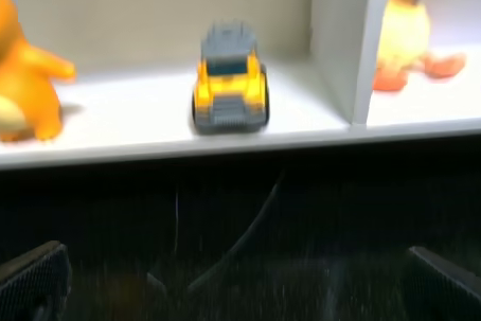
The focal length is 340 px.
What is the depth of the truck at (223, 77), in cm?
27.1
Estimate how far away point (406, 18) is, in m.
0.314
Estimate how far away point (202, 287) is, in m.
0.280
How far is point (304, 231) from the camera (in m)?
0.315
